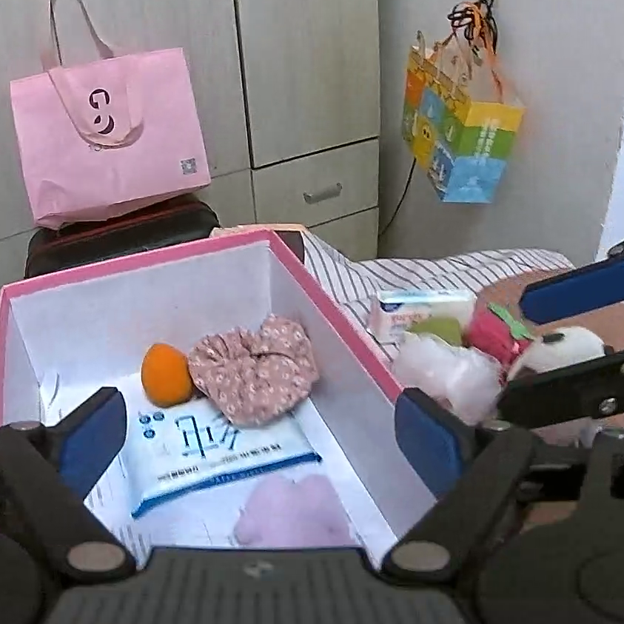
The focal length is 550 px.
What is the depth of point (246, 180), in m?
1.209
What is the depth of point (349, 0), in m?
1.105
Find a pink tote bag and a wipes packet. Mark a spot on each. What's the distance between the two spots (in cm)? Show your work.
Pink tote bag: pixel (110, 140), depth ≈ 90.4 cm
Wipes packet: pixel (184, 447), depth ≈ 35.2 cm
Offset across the image ≈ 39.1 cm
Depth offset = 90.4 - 35.2 = 55.2 cm
Straight-line distance = √(offset across the image² + depth offset²) = √(39.1² + 55.2²) = 67.6 cm
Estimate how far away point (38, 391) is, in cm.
40.1
